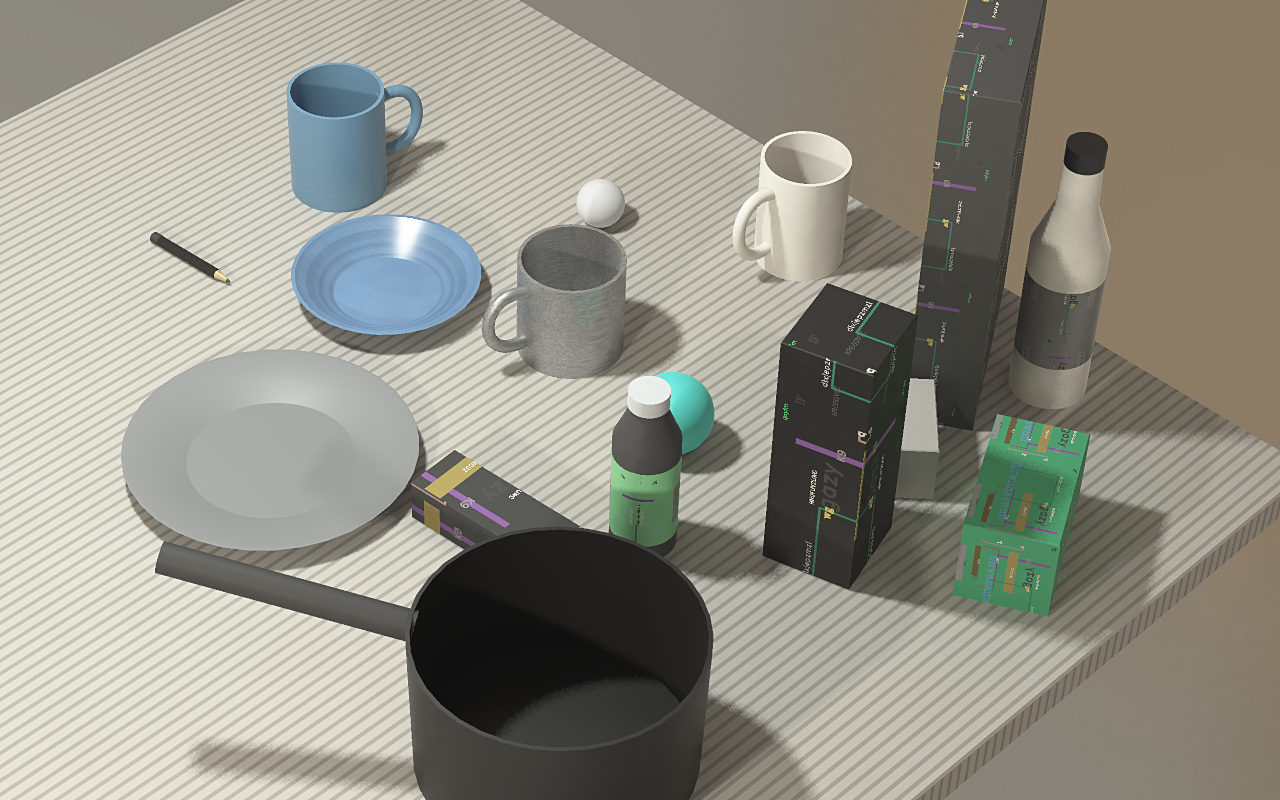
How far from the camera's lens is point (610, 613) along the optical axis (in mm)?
2014

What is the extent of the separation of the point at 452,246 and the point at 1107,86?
1979 mm

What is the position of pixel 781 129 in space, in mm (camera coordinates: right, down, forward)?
(194, -371, 4026)

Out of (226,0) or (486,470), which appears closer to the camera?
(486,470)

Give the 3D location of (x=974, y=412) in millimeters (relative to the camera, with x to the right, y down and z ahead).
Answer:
(253, 9, 2218)

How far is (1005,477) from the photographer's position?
6.854ft

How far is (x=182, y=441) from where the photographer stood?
7.165ft

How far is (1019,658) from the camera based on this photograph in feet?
6.745

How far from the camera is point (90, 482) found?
2.157m

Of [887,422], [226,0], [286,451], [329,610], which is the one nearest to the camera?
[329,610]

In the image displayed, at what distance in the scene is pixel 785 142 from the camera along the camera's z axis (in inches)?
92.39

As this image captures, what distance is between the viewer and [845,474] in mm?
2032

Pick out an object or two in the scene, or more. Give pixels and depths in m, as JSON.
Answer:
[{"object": "mug", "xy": [798, 207], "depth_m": 2.308}, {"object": "ball", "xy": [600, 203], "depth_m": 2.373}]

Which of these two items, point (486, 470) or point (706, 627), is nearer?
point (706, 627)

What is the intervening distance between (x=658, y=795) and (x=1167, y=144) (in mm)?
2329

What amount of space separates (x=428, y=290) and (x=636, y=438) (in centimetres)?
34.7

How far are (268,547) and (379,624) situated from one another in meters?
0.210

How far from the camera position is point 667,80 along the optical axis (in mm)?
4103
